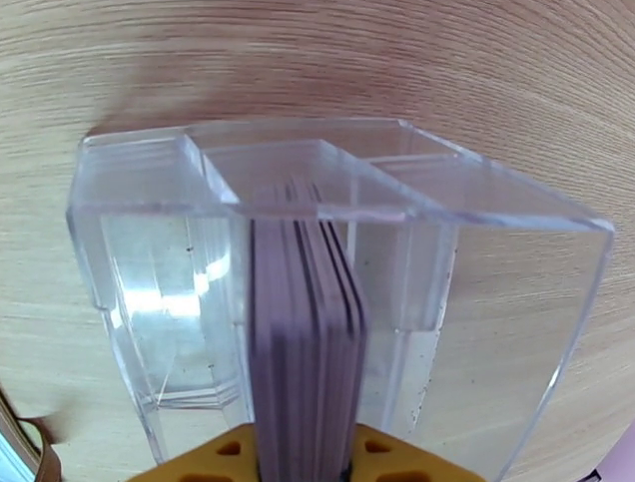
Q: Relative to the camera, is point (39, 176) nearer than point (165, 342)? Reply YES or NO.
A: YES
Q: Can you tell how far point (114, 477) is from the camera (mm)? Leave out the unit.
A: 176
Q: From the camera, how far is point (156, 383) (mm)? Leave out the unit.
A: 148
